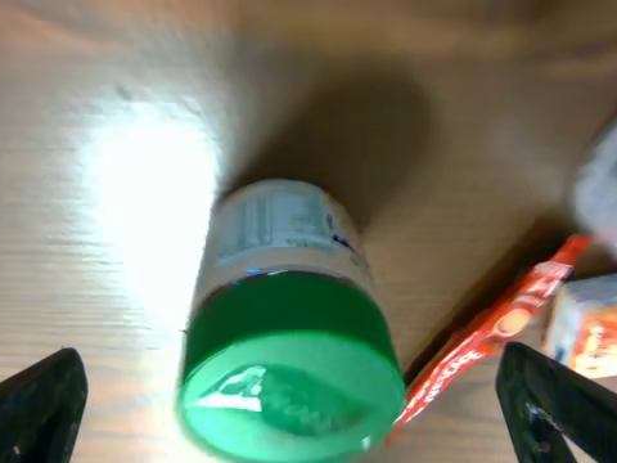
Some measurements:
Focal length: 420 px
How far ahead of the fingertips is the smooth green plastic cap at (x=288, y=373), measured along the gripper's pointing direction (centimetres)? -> 0.6 centimetres in the pointing direction.
